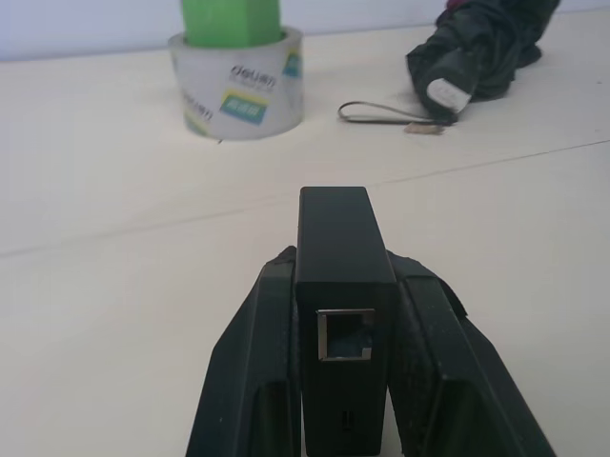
Is the tape roll at pixel (238, 86) farther from the camera than the small black box at pixel (343, 314)? Answer yes or no. Answer: Yes
What distance separates point (330, 190) from the camera? Answer: 4.0 in
If you measured straight from the tape roll at pixel (238, 86) to the small black box at pixel (343, 314) with a ruler, what would you get? Answer: 8.2 in
From the viewpoint of this shot, is point (247, 306) under 2 in away? Answer yes or no. Answer: No
